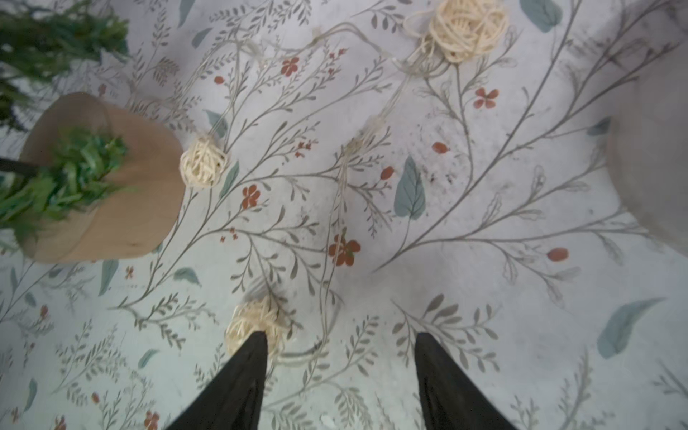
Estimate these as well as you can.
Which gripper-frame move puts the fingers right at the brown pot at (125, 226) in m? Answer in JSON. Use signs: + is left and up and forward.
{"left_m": 0.146, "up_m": 0.007, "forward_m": 0.076}

